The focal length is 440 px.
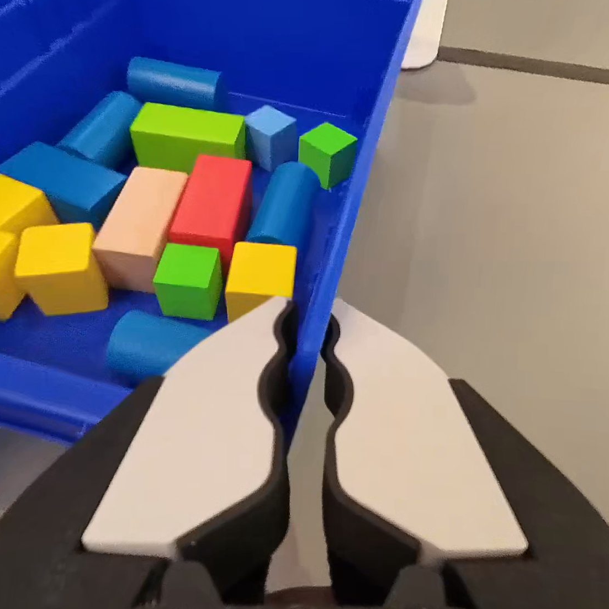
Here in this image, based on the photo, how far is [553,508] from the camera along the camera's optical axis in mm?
66

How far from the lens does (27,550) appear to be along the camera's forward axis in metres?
0.060

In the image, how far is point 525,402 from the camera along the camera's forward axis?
8.73 inches

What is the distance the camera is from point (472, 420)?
0.083 meters

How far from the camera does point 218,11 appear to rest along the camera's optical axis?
312mm

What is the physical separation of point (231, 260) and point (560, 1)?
478 mm

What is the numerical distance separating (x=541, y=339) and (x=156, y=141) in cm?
24.4

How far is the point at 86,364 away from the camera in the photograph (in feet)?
0.662

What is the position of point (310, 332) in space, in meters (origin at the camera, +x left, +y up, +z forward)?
(-0.002, -0.008, 0.114)

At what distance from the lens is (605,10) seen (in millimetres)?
462

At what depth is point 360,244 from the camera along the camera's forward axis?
28.2cm

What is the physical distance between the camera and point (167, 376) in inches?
3.70

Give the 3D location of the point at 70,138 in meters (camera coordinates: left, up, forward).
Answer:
(0.129, 0.089, 0.255)

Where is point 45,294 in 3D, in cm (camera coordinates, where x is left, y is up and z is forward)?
(11.8, 0.3, 20.6)
